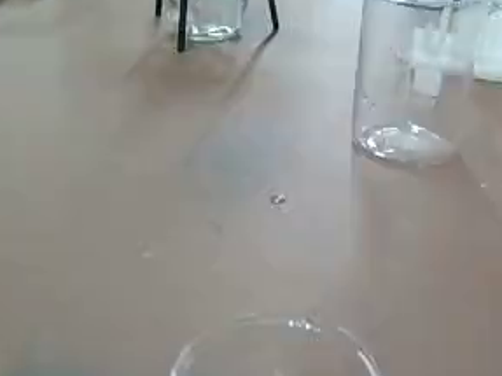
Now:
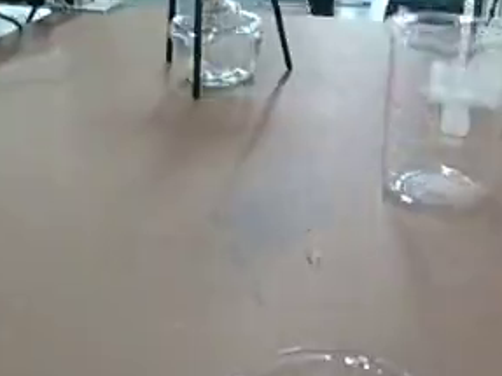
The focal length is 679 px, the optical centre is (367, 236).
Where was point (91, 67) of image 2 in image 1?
[81, 17]
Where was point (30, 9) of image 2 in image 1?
out of view
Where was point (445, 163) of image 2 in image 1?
[415, 122]
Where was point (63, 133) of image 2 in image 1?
[46, 77]
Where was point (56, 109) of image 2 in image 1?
[42, 54]
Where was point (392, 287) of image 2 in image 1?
[351, 233]
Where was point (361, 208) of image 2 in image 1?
[330, 161]
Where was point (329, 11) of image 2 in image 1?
out of view
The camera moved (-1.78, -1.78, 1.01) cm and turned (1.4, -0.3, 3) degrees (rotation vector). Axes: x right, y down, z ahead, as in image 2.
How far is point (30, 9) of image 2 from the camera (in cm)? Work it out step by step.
Same point in image 1: out of view, so can't triangulate
Depth ≈ 73.9 cm
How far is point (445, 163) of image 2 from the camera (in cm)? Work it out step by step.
Same point in image 1: (415, 122)
Lens distortion: small
Corrected for the turn = (415, 122) rotated by (-1.4, 0.3, -3) degrees = (413, 137)
Shift in x = 413 - 445 = -32 px
Pixels from centre = 413 - 367 = 46 px
Depth = (focal length × move right - pixels from centre × move ahead) / shift = (679 × (-1.78) - 46 × 1.01) / (-32) = (-1208.62 - 46.46) / (-32) = -1255.08 / (-32) = 39.2 cm
